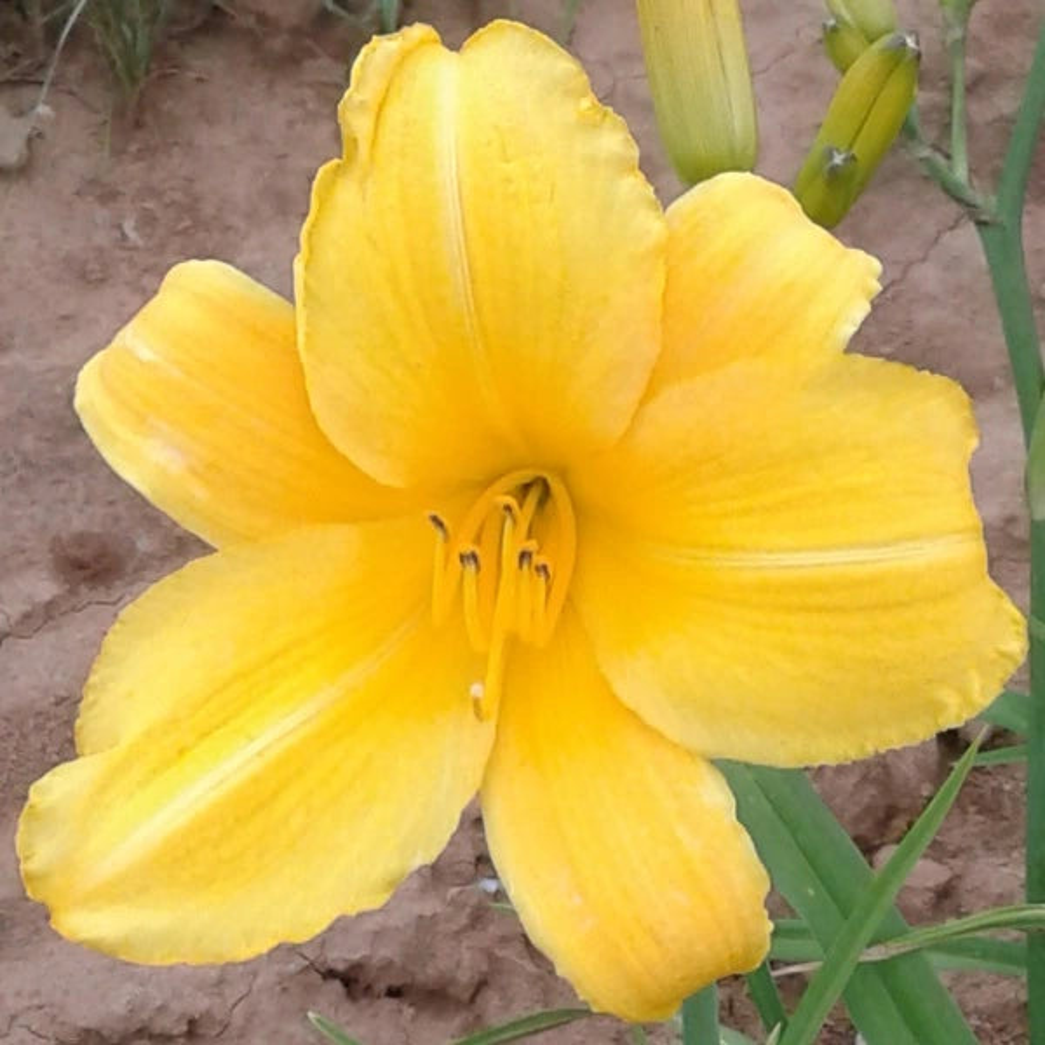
Question: Need depth of the daylily petal located at (258, 751) from the camera.
Answer: roughly 10.4 inches

Question: Please tell me the depth of the yellow daylily flower as seen from the camera.
Answer: roughly 10.8 inches

Question: The spot at pixel (795, 399) is how far from the camera?
Answer: roughly 9.9 inches

Question: camera to the spot at pixel (946, 587) distance pls
Answer: roughly 9.8 inches

Question: If I'm looking through this camera, how far away is the spot at pixel (239, 587)?
Answer: roughly 10.5 inches

Question: Could you tell me how far apart the spot at pixel (465, 417) and the yellow daylily flower located at (505, 546) really are?
Answer: roughly 0.6 inches

